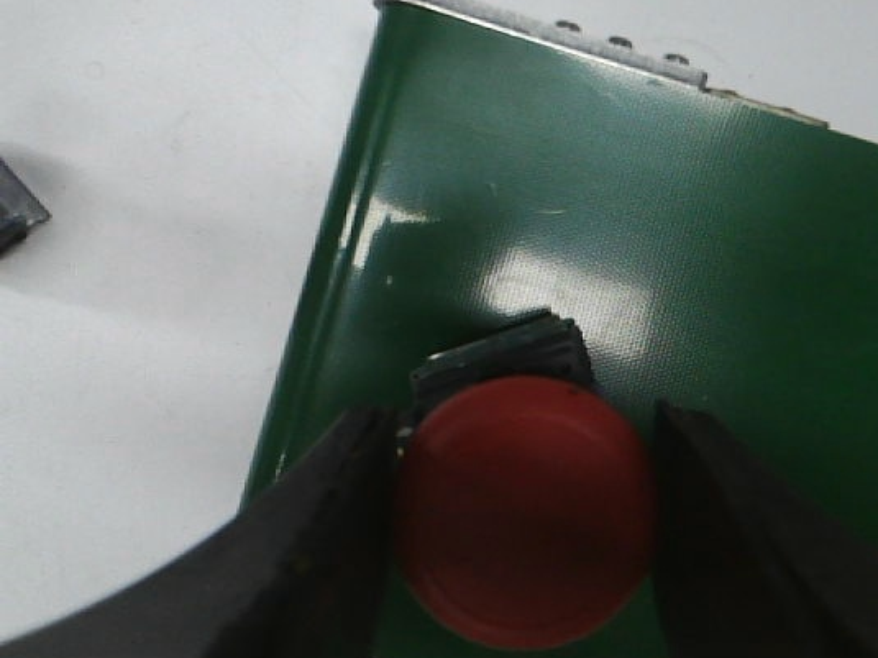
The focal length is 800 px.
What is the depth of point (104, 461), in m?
0.252
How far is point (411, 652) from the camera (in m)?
0.189
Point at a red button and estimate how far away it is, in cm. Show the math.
Pixel: (527, 496)
Edges: (525, 376), (525, 648)
Apparent span = 648 − 376 = 272 px
True span ≈ 3.8 cm
Depth = focal length × true span / apparent span = 800 × 3.8 / 272 = 11.2 cm
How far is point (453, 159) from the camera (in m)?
0.188
